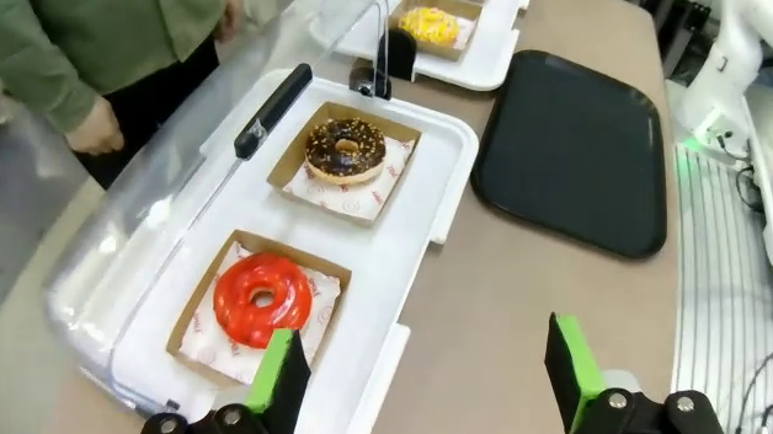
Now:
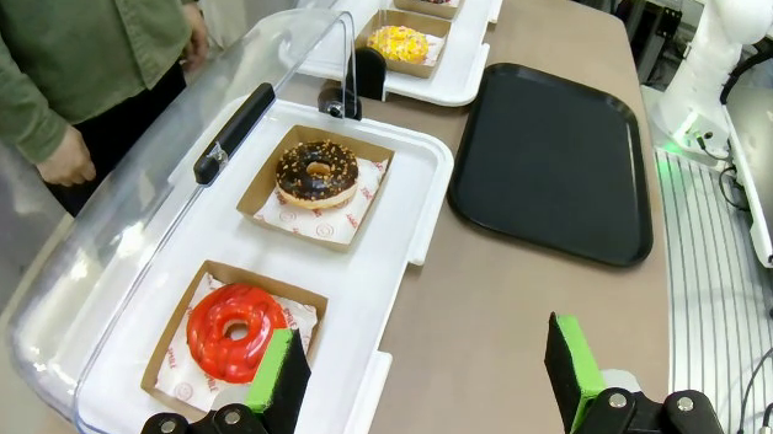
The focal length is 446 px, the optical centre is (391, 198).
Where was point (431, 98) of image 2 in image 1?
[459, 82]
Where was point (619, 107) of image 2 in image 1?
[643, 101]
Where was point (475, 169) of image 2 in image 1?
[499, 153]
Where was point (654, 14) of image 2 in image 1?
[683, 8]
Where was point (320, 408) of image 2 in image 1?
[338, 376]
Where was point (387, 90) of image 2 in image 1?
[416, 71]
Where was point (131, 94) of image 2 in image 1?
[162, 65]
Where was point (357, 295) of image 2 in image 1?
[379, 270]
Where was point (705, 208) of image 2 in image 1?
[721, 206]
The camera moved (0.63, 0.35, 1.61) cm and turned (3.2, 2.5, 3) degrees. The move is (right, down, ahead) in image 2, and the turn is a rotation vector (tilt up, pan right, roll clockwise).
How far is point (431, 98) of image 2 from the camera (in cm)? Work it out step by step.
In image 1: (459, 82)
Lens distortion: small
Corrected for the turn = (459, 82) rotated by (-3.2, -2.5, -3) degrees = (433, 106)
Parallax in y = 106 − 98 = 8 px, too small to triangulate
Estimated depth ≈ 60.1 cm
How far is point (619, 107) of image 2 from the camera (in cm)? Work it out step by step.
In image 1: (643, 101)
Lens distortion: too large to triangulate
Estimated depth ≈ 66.4 cm
